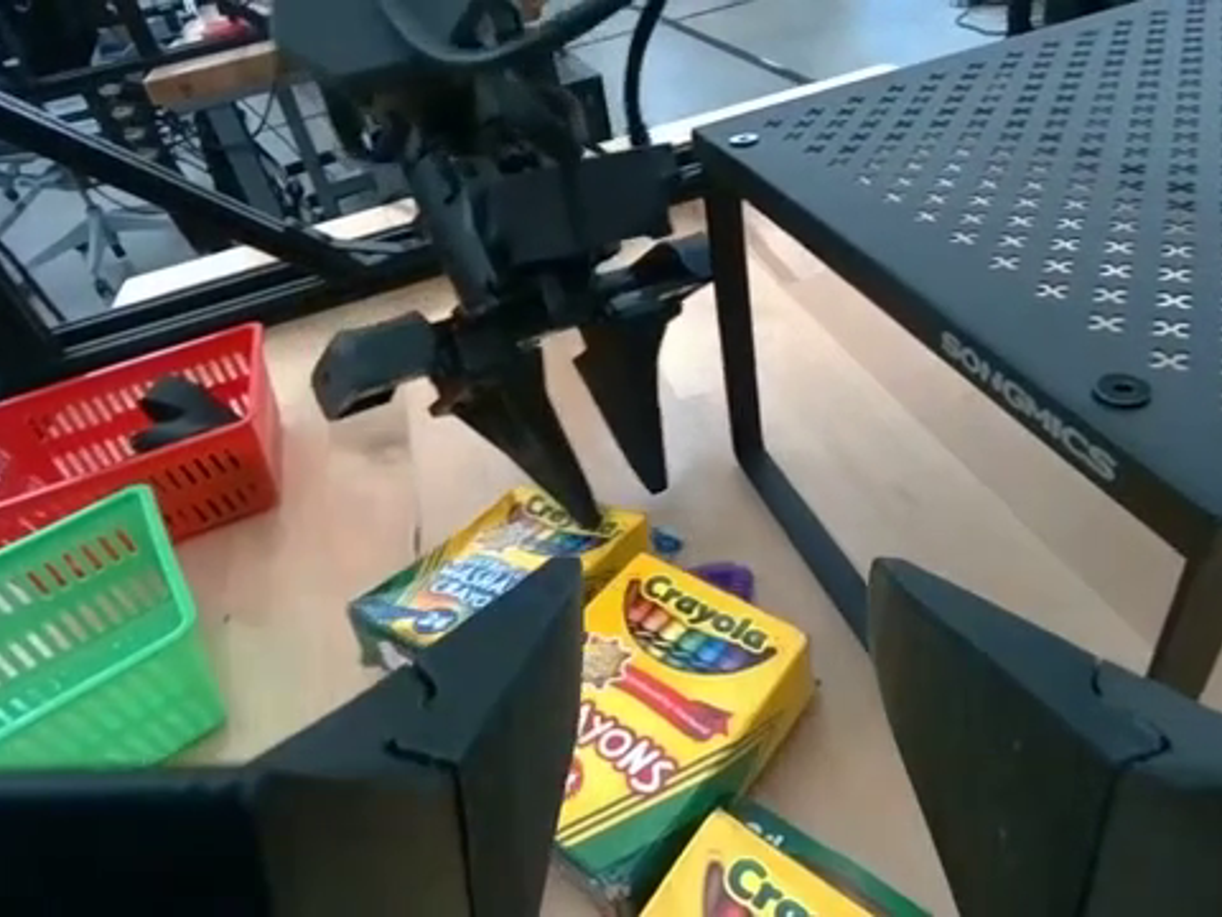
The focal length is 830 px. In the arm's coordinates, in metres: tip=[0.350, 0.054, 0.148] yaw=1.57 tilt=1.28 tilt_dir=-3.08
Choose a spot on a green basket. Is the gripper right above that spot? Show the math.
Green basket: pixel (31, 666)
Where the gripper would land: (749, 648)
Gap right in the image ≈ -0.314 m
Gap up in the image ≈ 0.147 m, ignoring height (the point only appears below the landing spot because of the viewpoint)
Image right, in the arm's axes = (cos(yaw), sin(yaw)) = (cos(1.57), sin(1.57)) = (0.001, 1.000)
Image up, in the arm's axes = (-sin(yaw), cos(yaw)) = (-1.000, 0.001)
Move = gap right × image right + gap up × image up = -0.314 × (0.001, 1.000) + 0.147 × (-1.000, 0.001) = (-0.147, -0.314) m
Goal = tip + move = (0.350, 0.054) + (-0.147, -0.314) = (0.203, -0.260) m
Distance to move = √((-0.147)² + (-0.314)²) = 0.347 m
Lined up (within 0.02 m)? 0.347 ≥ 0.02, so no
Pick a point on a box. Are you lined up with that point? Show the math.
Box: pixel (523, 533)
Where the gripper would land: (749, 648)
Gap right in the image ≈ -0.093 m
Gap up in the image ≈ 0.168 m
Image right, in the arm's axes = (cos(yaw), sin(yaw)) = (cos(1.57), sin(1.57)) = (0.001, 1.000)
Image up, in the arm's axes = (-sin(yaw), cos(yaw)) = (-1.000, 0.001)
Move = gap right × image right + gap up × image up = -0.093 × (0.001, 1.000) + 0.168 × (-1.000, 0.001) = (-0.168, -0.093) m
Goal = tip + move = (0.350, 0.054) + (-0.168, -0.093) = (0.182, -0.039) m
Distance to move = √((-0.168)² + (-0.093)²) = 0.192 m
Lined up (within 0.02 m)? 0.192 ≥ 0.02, so no
